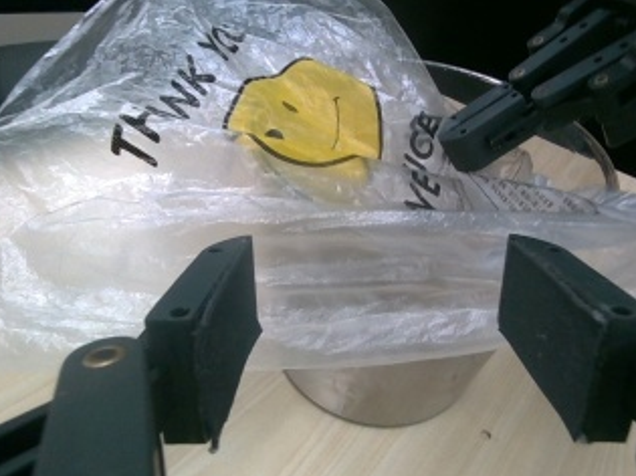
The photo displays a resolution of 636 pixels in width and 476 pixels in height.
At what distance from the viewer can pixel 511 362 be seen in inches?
11.65

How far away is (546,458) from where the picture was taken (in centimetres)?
24.9

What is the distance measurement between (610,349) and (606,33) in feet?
0.63

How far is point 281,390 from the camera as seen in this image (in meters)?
0.27

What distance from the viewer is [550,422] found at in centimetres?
26.5

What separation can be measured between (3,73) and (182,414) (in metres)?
1.23

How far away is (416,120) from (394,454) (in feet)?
0.60

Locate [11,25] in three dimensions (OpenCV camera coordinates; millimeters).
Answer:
(-768, -535, 1131)

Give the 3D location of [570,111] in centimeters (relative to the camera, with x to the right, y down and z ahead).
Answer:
(10.8, -5.4, 18.1)

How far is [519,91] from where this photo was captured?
0.670 ft

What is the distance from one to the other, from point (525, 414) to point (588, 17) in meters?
0.23

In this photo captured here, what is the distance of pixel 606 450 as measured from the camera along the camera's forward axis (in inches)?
10.01

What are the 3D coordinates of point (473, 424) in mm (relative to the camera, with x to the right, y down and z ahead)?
(95, 114, 261)

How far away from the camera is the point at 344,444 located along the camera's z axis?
9.76 inches

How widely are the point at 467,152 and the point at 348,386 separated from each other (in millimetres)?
136

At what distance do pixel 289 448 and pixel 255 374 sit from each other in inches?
2.00

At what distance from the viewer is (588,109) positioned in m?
0.18

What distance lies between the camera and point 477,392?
0.909 feet
